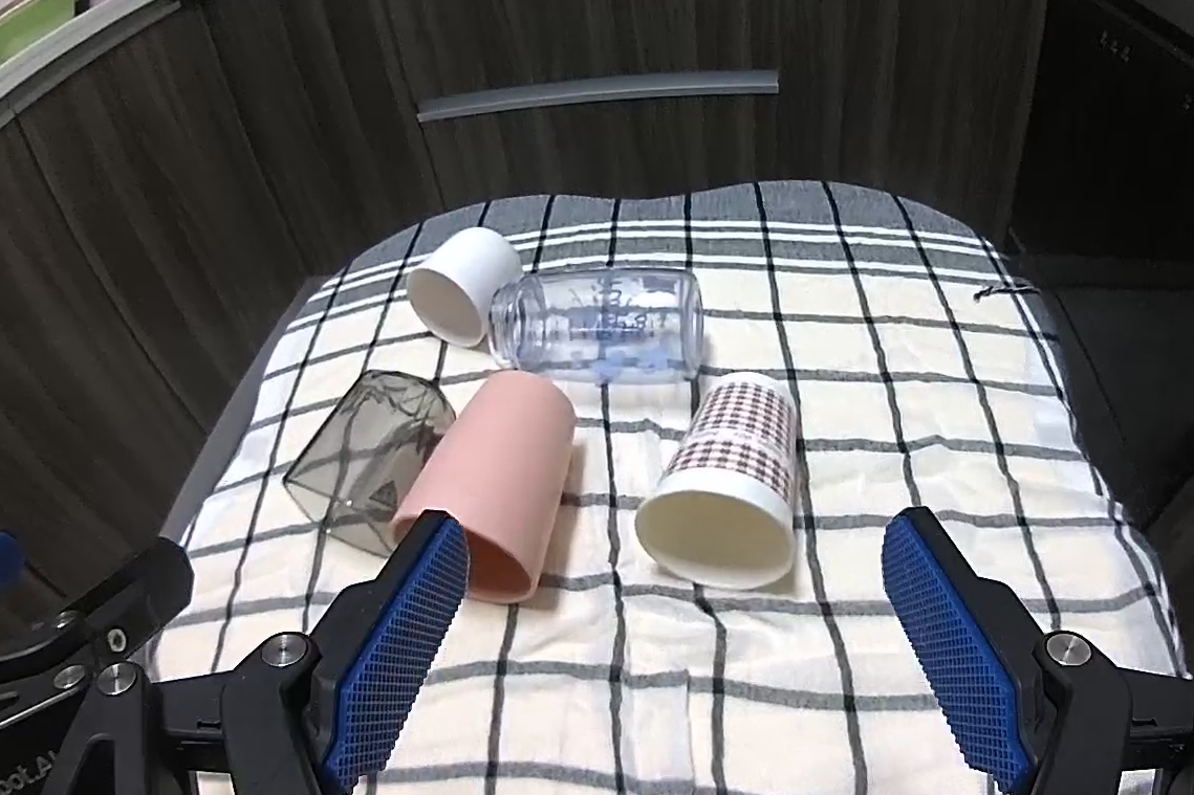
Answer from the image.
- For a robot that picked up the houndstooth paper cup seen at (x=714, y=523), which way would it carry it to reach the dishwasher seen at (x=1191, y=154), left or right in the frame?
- right
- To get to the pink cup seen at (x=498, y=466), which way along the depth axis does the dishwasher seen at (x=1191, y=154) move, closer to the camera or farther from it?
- closer
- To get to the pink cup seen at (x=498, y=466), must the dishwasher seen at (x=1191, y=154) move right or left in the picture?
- left
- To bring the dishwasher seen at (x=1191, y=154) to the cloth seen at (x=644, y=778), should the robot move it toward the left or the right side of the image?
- left
